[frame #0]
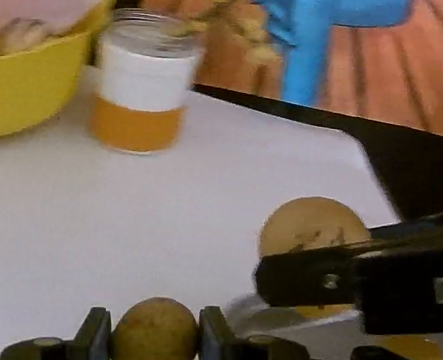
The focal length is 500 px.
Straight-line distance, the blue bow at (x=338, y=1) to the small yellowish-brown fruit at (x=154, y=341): 69.0 cm.
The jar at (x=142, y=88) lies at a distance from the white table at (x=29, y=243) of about 14.8 cm.
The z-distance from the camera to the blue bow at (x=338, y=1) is 71.5 cm.
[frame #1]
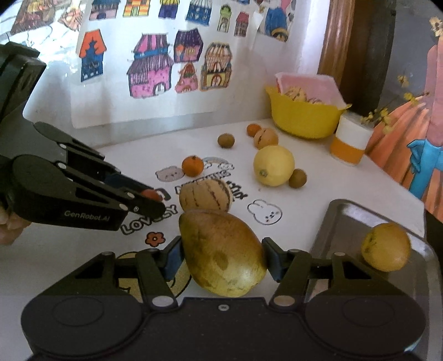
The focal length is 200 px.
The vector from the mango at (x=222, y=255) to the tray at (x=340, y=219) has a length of 20.4 cm.
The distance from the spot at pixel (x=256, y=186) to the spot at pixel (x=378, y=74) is 66.8 cm.
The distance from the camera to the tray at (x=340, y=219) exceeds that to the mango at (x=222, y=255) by 13.3 cm.
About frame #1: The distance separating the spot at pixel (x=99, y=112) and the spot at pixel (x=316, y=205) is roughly 34.6 cm.
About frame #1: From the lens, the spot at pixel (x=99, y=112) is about 26.0 cm away.
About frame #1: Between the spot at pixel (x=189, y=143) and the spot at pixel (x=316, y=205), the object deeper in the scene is the spot at pixel (x=189, y=143).
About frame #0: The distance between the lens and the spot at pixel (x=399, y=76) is 79.7 cm.
